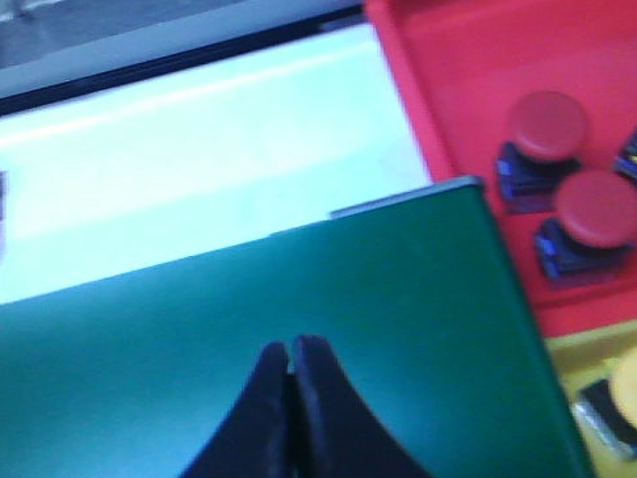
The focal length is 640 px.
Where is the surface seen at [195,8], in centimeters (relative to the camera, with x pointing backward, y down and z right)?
(-38.4, -14.0, -7.5)

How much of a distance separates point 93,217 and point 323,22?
20.4cm

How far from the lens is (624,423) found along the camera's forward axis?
0.956 ft

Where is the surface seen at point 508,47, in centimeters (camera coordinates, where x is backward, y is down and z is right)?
(-41.5, -12.3, 12.2)

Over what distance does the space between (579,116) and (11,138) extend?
1.206 feet

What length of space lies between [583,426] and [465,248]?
0.103 meters

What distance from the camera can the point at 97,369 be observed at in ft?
0.991

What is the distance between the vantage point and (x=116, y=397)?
0.972 ft

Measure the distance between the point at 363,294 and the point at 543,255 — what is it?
106 millimetres

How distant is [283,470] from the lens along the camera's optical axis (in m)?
0.078

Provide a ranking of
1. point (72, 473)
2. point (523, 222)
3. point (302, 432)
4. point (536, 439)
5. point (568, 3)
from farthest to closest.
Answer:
point (568, 3)
point (523, 222)
point (72, 473)
point (536, 439)
point (302, 432)

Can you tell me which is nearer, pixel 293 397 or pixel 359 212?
pixel 293 397

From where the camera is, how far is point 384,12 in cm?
40.6

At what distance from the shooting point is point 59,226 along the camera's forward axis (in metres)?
0.414

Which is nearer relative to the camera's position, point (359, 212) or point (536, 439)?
point (536, 439)

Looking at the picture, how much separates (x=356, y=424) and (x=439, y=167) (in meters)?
0.297

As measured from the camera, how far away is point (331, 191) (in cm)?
39.9

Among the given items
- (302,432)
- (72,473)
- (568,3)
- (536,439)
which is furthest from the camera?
(568,3)

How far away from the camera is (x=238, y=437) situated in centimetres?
8.2

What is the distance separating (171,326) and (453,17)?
0.275 meters

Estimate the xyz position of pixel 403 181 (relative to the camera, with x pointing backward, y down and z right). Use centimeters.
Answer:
(-39.5, -3.5, 5.2)

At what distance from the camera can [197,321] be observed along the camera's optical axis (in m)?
0.304

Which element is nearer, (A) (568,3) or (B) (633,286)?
(B) (633,286)
